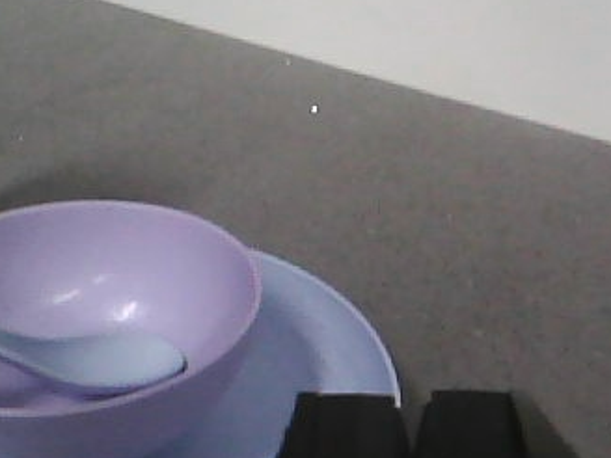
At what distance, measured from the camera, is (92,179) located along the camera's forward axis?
549mm

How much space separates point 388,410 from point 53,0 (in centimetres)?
78.7

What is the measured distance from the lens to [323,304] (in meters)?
0.406

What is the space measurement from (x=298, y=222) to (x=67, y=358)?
0.180 metres

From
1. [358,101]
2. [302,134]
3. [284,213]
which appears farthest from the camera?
[358,101]

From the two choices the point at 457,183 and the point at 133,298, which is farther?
the point at 457,183

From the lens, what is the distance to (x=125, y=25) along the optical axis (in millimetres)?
786

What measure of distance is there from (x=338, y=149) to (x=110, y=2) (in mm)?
335

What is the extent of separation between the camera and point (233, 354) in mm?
326

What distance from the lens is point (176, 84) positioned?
68.2 centimetres

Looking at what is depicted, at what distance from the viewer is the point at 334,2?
2.376ft

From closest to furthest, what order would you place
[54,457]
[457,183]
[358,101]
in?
1. [54,457]
2. [457,183]
3. [358,101]

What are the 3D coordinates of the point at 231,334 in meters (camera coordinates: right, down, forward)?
(-0.028, 0.041, 0.364)

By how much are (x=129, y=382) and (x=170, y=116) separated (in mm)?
298

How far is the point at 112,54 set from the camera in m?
0.724

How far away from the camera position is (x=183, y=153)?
1.926 ft

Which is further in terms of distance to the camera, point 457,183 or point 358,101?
point 358,101

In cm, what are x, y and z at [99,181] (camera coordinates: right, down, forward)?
(-11.7, -2.7, 54.8)

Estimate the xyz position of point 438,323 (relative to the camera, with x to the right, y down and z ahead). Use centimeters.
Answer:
(6.4, 4.6, 44.3)

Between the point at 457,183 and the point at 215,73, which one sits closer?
the point at 457,183

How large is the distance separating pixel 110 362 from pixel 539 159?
0.347 metres

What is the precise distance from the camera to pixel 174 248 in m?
0.400

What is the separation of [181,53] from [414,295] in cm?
36.0
